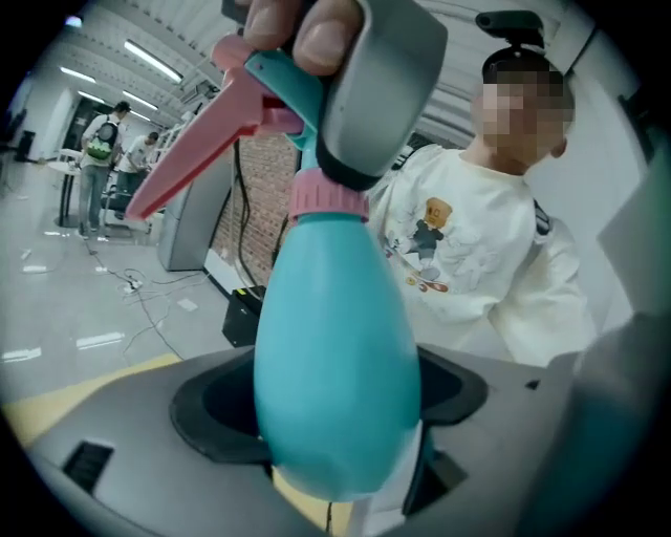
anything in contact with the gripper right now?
It looks like it's touching a teal spray bottle with a pink trigger, which a hand is also holding from above.

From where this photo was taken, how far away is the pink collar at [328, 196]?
About 0.2 ft from the camera.

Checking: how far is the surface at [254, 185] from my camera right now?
Depth: 5.6 ft.

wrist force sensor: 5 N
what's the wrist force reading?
5 N

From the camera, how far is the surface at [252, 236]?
It's 5.6 ft away.

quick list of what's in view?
A teal and pink spray bottle, a hand, a person in a white sweatshirt, two people in the background, a brick wall section, cables on the floor and ceiling lights.

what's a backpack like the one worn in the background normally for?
carrying belongings on your back

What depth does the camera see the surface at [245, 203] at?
The camera is 5.7 ft from the surface at [245, 203].

